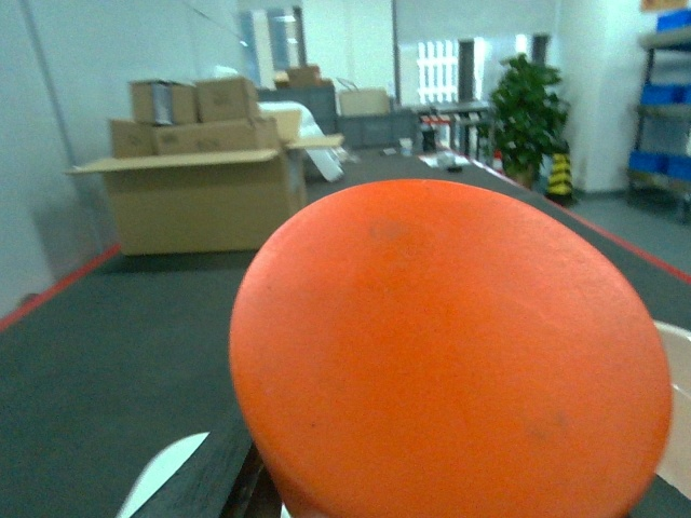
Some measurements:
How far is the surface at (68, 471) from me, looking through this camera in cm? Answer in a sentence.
From the viewpoint of this photo, the surface at (68, 471) is 47.9 cm away.
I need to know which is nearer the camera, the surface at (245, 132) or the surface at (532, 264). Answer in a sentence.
Of the surface at (245, 132) and the surface at (532, 264), the one in front from the camera's view is the surface at (532, 264).
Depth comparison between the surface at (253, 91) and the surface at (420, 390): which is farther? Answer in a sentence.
Given the surface at (253, 91) and the surface at (420, 390), the farther one from the lens is the surface at (253, 91).
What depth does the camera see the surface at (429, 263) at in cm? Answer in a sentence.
Along the camera's viewing axis, the surface at (429, 263) is 6.6 cm out.
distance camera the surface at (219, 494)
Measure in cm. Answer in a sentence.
Measured from the camera, the surface at (219, 494) is 6.3 cm away.
